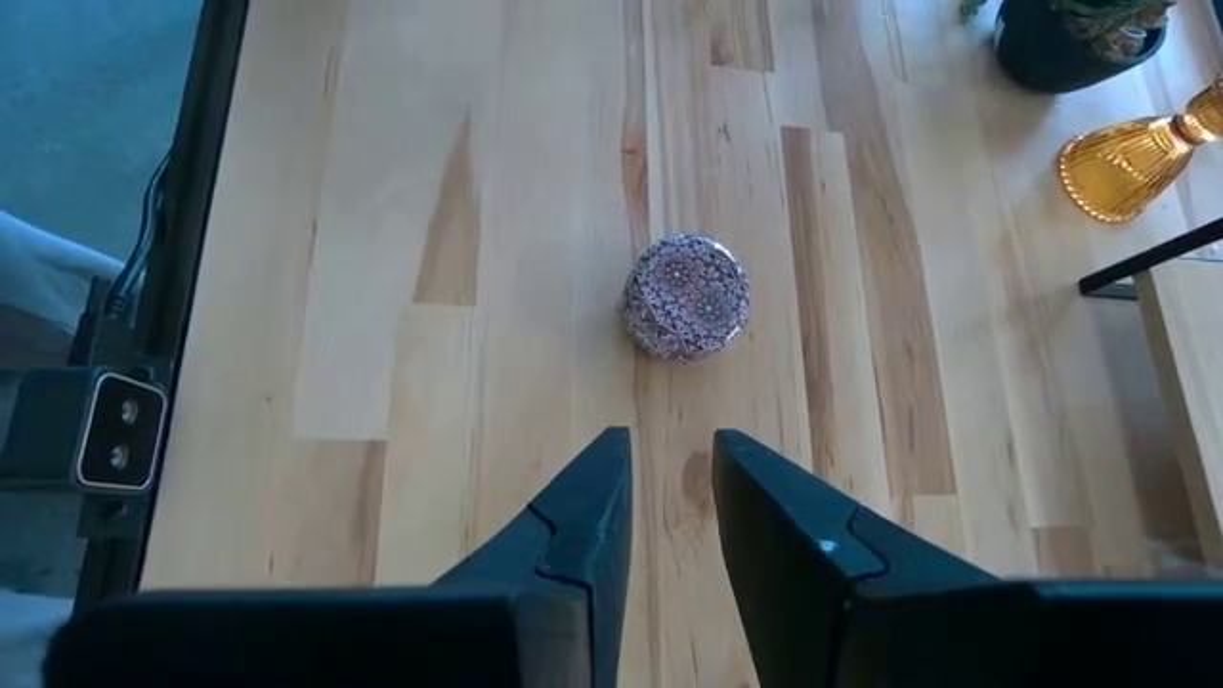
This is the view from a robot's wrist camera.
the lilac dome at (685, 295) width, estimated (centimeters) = 6
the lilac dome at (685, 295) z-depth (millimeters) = 306
